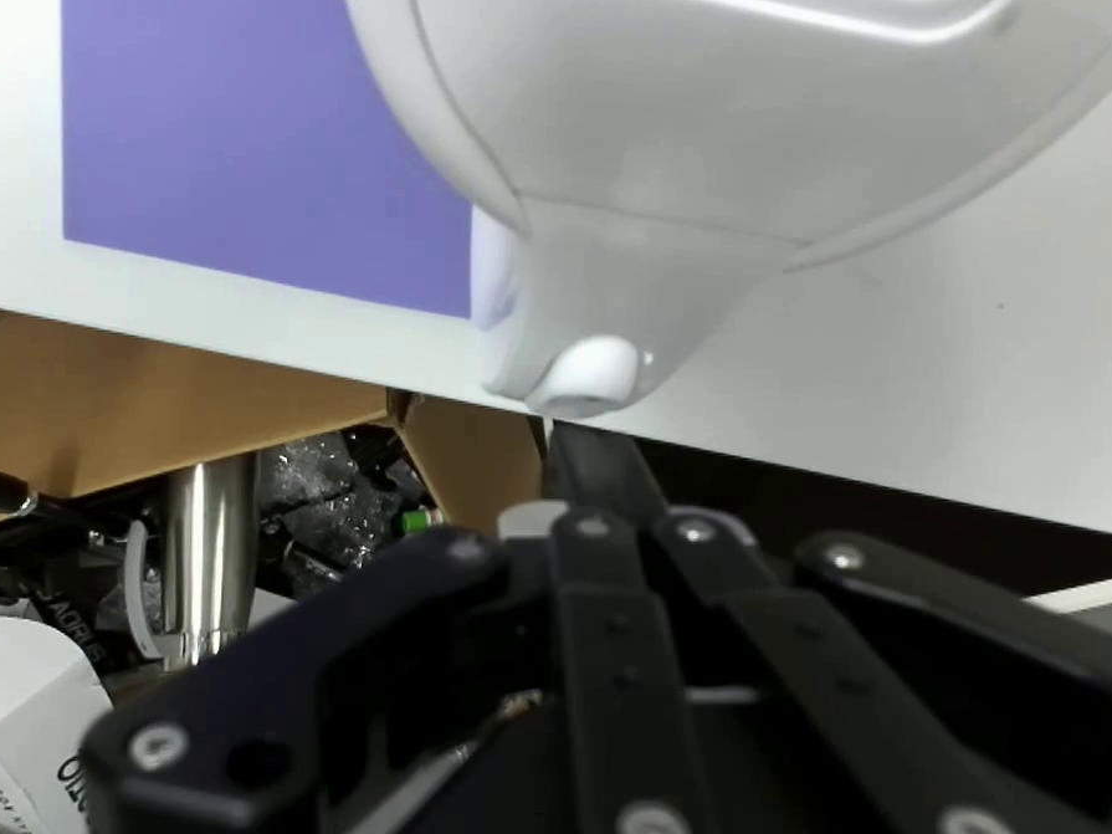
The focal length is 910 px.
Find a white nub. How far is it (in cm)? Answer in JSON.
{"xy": [590, 373], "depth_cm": 17.7}
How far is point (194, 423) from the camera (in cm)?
79.4
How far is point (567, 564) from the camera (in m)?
0.119
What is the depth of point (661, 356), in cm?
18.0
